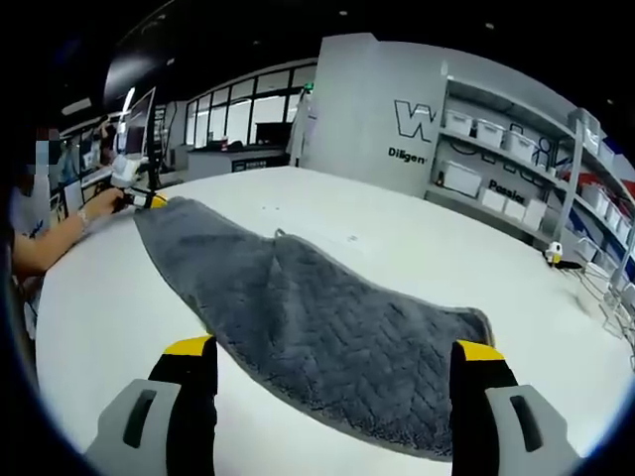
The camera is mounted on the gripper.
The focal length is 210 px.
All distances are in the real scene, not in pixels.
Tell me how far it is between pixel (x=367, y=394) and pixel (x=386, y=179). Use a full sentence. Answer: The real-world distance between pixel (x=367, y=394) and pixel (x=386, y=179) is approximately 262 cm.
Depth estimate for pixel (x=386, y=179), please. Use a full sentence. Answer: The scene depth at pixel (x=386, y=179) is 247 cm.
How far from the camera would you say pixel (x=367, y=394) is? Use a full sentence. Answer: In this image, the depth of pixel (x=367, y=394) is roughly 14 cm.
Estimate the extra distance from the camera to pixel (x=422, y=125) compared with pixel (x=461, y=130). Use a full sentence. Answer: The depth offset of pixel (x=422, y=125) relative to pixel (x=461, y=130) is 53 cm.
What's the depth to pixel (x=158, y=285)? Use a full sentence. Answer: The range from the camera to pixel (x=158, y=285) is 20 cm.
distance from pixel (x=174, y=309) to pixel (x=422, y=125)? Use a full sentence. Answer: The straight-line distance between pixel (x=174, y=309) and pixel (x=422, y=125) is 269 cm.
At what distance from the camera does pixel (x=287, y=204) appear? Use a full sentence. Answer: In this image, the depth of pixel (x=287, y=204) is roughly 52 cm.
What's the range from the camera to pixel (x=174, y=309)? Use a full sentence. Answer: From where the picture was taken, pixel (x=174, y=309) is about 18 cm away.
